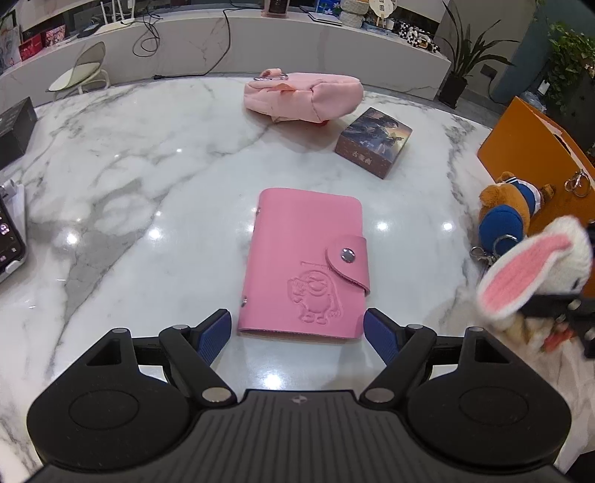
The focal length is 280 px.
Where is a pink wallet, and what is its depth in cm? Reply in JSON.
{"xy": [306, 282], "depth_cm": 16.3}
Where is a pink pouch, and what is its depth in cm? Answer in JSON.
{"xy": [315, 98], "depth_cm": 20.7}
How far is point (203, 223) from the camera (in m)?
0.20
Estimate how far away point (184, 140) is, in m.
0.24
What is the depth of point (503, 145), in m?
0.28
